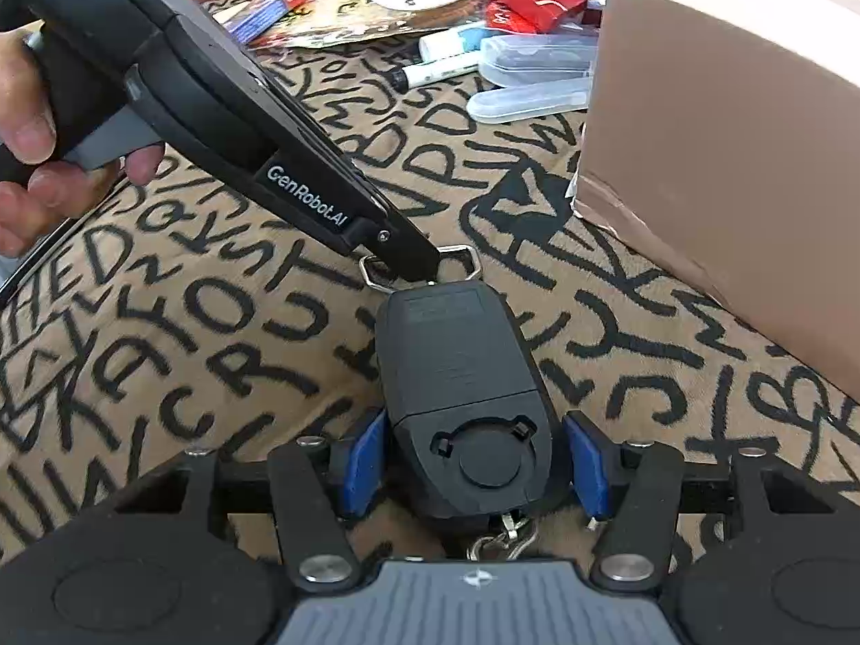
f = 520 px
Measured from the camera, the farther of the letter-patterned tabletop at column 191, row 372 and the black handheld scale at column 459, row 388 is the letter-patterned tabletop.
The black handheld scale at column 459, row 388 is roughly 41 millimeters across.
